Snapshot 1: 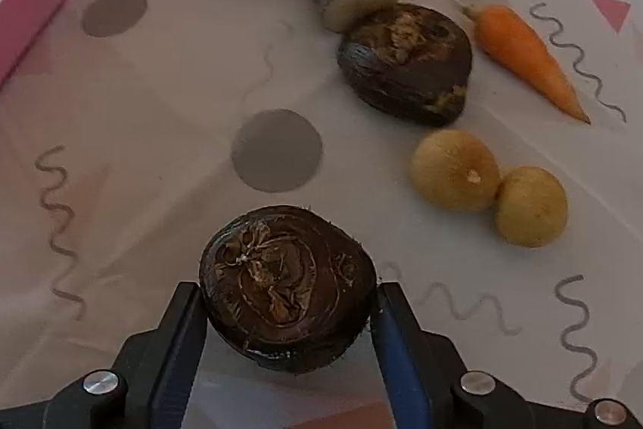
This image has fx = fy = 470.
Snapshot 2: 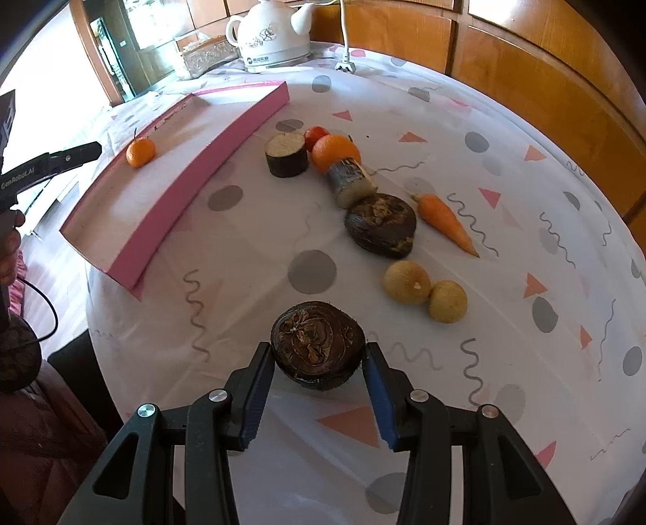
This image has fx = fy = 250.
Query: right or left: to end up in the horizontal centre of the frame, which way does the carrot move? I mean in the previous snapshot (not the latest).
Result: left
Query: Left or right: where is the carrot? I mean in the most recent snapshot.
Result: right
